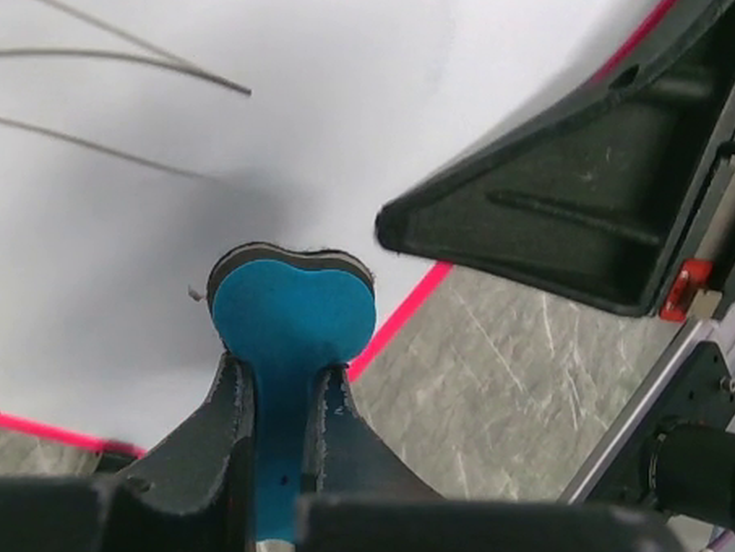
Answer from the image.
Along the viewing direction, how far away is the blue eraser located at (x=292, y=309)?
=> I'd say 12.7 centimeters.
Estimate depth: the spot at (x=479, y=26).
=> 16.8 centimeters.
What's the distance to the spot at (x=211, y=263) from the camera position?
=> About 20.0 centimeters.
Between the blue eraser located at (x=292, y=309) and the spot at (x=211, y=263), what's the distance?
=> Looks like 8.2 centimeters.
I wonder if the spot at (x=395, y=13) is further away from the camera than the spot at (x=682, y=421). Reply YES or NO.
=> NO
Which is farther out, the spot at (x=119, y=297) or the spot at (x=674, y=127)?
=> Probably the spot at (x=119, y=297).
